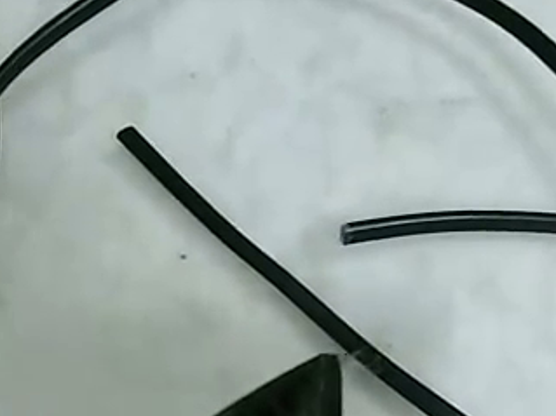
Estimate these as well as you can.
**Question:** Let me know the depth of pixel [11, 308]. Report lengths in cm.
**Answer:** 19.0 cm.

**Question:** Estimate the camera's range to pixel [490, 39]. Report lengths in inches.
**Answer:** 8.4 in.

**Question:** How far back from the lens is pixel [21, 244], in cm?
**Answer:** 19.7 cm.

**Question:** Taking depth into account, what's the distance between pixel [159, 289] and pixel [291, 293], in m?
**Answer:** 0.032 m.

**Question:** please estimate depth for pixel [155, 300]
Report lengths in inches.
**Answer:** 7.4 in.

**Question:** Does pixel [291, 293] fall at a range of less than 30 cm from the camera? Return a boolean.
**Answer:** True

